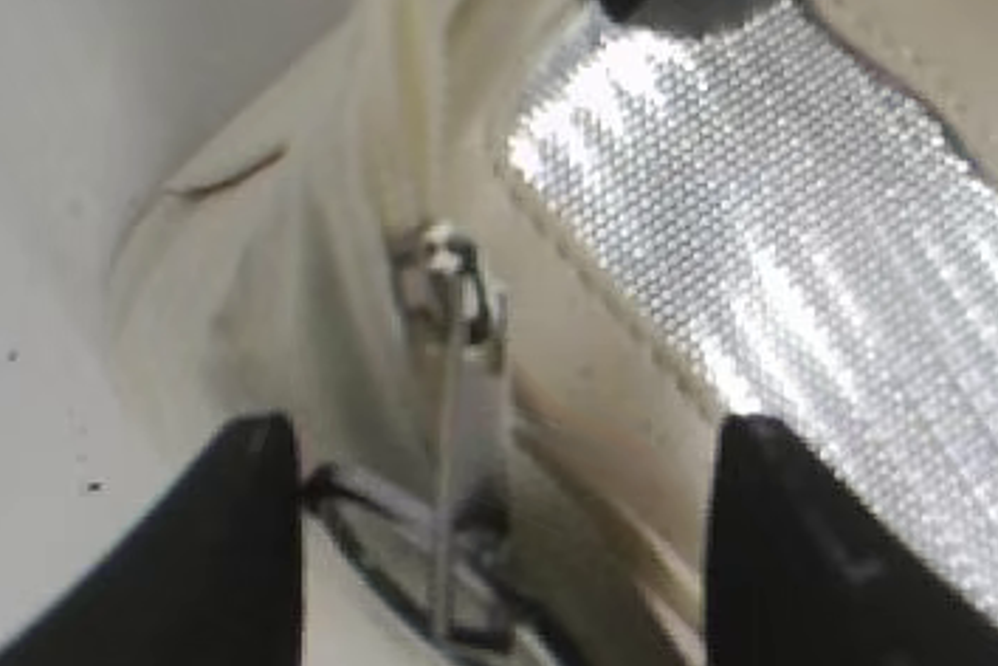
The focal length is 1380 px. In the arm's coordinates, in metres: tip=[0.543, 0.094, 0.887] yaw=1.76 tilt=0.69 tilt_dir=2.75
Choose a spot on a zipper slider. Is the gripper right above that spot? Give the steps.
Zipper slider: at (463, 309)
Where the gripper would land: (503, 544)
Error right in the image ≈ -0.007 m
Error up in the image ≈ 0.020 m
Image right, in the arm's axes = (cos(yaw), sin(yaw)) = (cos(1.76), sin(1.76)) = (-0.188, 0.982)
Image up, in the arm's axes = (-sin(yaw), cos(yaw)) = (-0.982, -0.188)
Move = error right × image right + error up × image up = -0.007 × (-0.188, 0.982) + 0.020 × (-0.982, -0.188) = (-0.018, -0.011) m
New position = tip + move = (0.543, 0.094) + (-0.018, -0.011) = (0.525, 0.083) m
Length of the move = √((-0.018)² + (-0.011)²) = 0.021 m
Lined up (within 0.02 m)? 0.021 ≥ 0.02, so no
